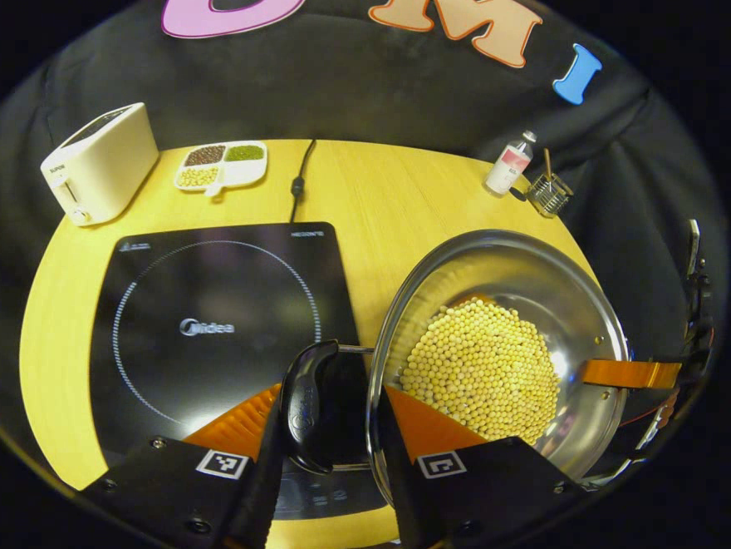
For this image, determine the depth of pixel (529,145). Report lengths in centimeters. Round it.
~40 centimeters
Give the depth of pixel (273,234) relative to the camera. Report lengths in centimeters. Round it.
~27 centimeters
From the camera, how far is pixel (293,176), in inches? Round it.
~16 inches
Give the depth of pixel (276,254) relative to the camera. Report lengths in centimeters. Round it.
~26 centimeters
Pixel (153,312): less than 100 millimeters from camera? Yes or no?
no
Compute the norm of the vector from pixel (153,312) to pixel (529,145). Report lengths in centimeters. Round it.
~66 centimeters
